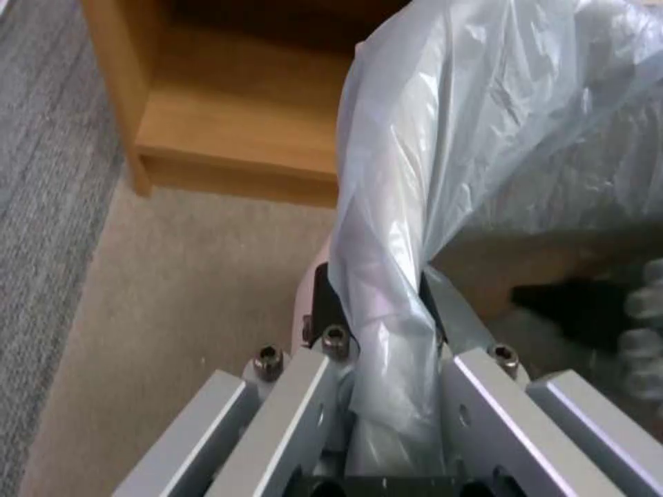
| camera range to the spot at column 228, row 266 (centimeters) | 41.7 |
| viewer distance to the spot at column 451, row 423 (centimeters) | 9.1 |
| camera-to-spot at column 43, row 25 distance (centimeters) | 51.9 |
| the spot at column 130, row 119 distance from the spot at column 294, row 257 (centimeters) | 22.0 |
